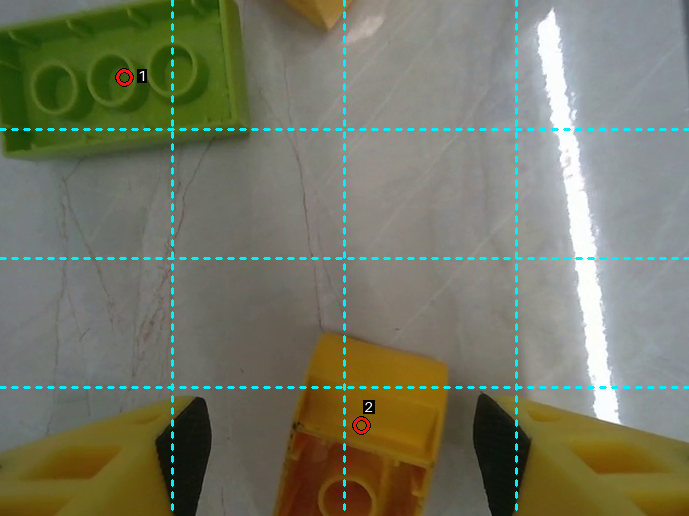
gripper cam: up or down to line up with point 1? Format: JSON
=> {"result": "up"}
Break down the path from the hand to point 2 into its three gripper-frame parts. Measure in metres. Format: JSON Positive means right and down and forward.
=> {"right_m": 0.004, "down_m": 0.000, "forward_m": -0.002}
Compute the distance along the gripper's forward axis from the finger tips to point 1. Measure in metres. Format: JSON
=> {"result_m": 0.047}
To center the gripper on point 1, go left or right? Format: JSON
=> {"result": "left"}
